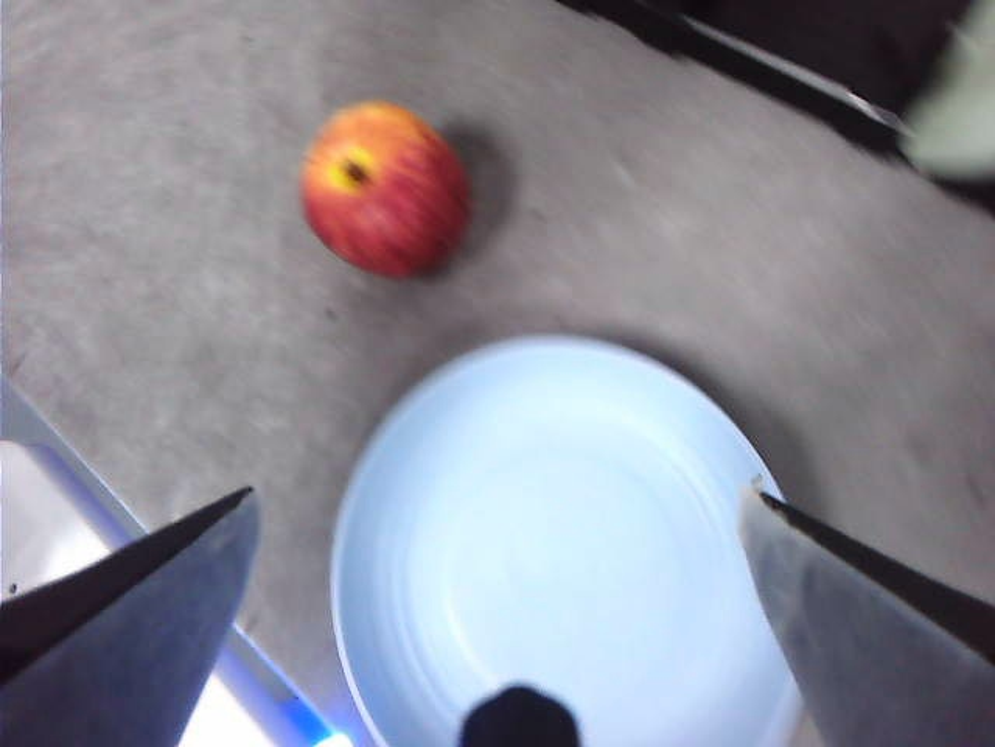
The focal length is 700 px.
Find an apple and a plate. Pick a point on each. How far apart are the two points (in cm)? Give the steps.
Apple: pixel (384, 187), depth ≈ 29.3 cm
Plate: pixel (537, 528), depth ≈ 31.8 cm
Offset in the image plane ≈ 16.2 cm
Depth offset = 31.8 - 29.3 = 2.5 cm
Straight-line distance = sqrt(offset in the image plane^2 + depth offset^2) = sqrt(16.2^2 + 2.5^2) = 16.4 cm
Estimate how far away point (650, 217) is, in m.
0.33
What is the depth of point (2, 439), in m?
0.41
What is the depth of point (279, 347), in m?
0.37
